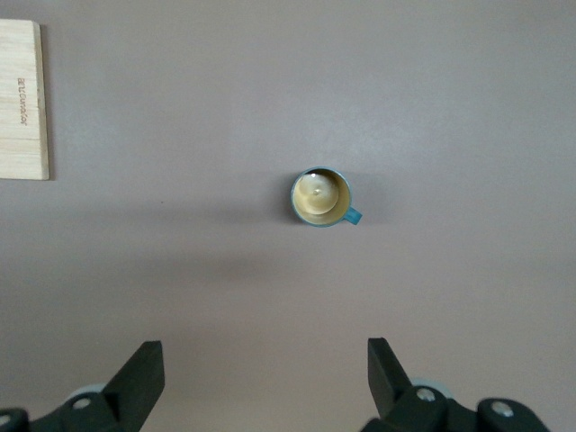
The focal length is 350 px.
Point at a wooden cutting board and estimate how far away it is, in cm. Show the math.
Position in the image: (22, 112)
Endpoints: (24, 21), (24, 178)
Size in the image = 178 - 21 = 157 px
Actual size: about 23.7 cm
Distance = focal length * actual size / size in the image = 350 * 23.7 / 157 = 52.8 cm
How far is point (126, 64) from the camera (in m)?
0.55
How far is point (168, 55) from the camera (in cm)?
54.4
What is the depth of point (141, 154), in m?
0.56
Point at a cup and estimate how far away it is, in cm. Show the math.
Position in the image: (320, 195)
Endpoints: (290, 198), (351, 194)
Size in the image = sqrt((351 - 290)^2 + (198 - 194)^2) = 61 px
Actual size: about 9.5 cm
Distance = focal length * actual size / size in the image = 350 * 9.5 / 61 = 54.5 cm
